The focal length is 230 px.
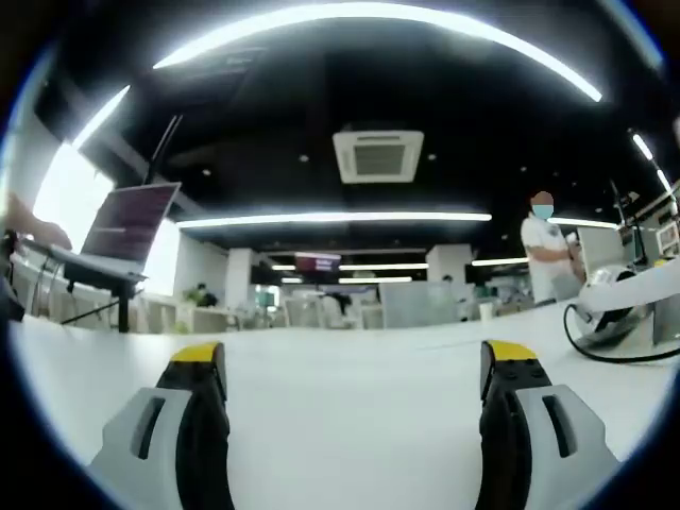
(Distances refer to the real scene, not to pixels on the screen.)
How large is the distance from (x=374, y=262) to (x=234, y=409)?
4.601 meters

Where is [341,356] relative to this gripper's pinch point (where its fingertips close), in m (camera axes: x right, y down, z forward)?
(-0.011, 0.129, 0.213)

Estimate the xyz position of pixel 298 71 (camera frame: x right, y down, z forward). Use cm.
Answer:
(-47.3, -160.1, 156.9)

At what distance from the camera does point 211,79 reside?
1.456 meters

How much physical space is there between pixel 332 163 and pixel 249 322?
3105mm

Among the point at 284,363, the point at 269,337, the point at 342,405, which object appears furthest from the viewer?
the point at 269,337

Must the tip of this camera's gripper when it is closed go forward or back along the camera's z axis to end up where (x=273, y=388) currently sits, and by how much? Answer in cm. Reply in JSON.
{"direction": "forward", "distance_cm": 4.2}

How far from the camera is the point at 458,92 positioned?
64.87 inches

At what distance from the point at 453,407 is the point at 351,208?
374.0 cm

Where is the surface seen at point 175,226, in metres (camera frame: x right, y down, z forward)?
(-3.864, -0.435, 3.905)

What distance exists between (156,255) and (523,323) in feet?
16.896

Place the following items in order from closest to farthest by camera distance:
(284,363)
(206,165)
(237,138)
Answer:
(284,363) < (237,138) < (206,165)

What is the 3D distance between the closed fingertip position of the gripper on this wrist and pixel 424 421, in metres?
0.079

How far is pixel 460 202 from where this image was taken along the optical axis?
135.04 inches

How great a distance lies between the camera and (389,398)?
14.9 centimetres

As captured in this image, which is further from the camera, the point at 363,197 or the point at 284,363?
the point at 363,197

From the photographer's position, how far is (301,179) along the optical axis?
305.9 centimetres

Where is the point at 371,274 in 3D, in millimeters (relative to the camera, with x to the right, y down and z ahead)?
(441, 572, 4548)

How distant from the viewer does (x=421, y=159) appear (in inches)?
103.46

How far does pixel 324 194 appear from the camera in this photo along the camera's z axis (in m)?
3.422

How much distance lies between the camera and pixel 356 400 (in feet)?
0.493

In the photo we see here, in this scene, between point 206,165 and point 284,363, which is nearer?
point 284,363

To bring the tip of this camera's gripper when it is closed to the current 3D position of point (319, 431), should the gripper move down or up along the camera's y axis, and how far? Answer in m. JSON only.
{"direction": "down", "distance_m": 0.057}

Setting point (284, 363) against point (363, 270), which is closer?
point (284, 363)

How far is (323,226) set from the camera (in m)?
4.366

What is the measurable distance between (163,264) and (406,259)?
16.942 ft

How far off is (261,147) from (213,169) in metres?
0.960
